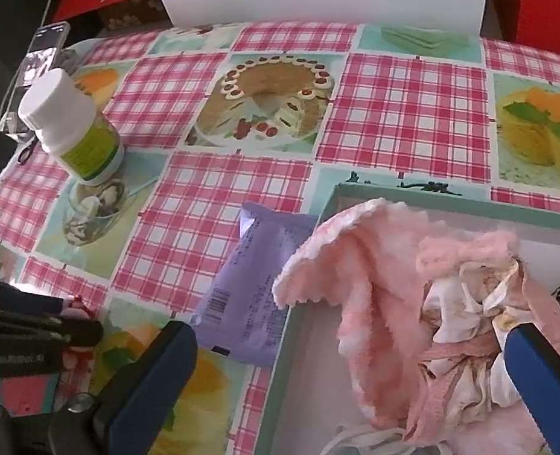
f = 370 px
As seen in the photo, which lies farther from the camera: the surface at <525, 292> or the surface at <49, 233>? The surface at <49, 233>
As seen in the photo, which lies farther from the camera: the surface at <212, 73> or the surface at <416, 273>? The surface at <212, 73>
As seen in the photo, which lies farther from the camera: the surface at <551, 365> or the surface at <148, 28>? The surface at <148, 28>
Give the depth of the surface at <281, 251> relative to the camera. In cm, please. 21.5 cm
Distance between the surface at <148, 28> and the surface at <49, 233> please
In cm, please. 50.0 cm
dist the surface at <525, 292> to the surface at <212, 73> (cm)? 32.0 cm
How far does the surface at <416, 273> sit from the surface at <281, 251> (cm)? 8.6 cm
